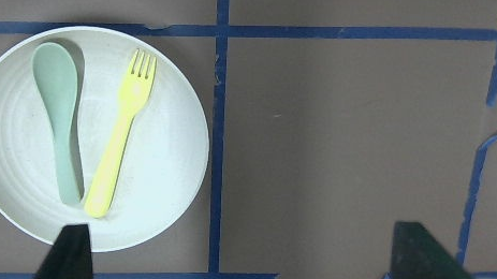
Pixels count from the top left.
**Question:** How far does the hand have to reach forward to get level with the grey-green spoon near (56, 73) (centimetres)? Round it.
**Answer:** 27

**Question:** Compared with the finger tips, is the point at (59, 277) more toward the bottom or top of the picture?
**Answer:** bottom

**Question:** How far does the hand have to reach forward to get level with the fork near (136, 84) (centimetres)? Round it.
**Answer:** 27

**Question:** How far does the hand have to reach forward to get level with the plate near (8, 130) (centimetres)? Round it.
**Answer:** 28

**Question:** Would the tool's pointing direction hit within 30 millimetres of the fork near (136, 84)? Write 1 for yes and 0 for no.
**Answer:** 0

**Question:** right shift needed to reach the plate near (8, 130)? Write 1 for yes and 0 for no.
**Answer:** 0

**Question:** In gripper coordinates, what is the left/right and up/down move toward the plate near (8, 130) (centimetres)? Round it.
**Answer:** left: 19 / down: 3

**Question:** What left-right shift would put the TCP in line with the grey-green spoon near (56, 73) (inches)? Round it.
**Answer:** left: 6

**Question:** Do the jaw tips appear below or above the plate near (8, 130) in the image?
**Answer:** below

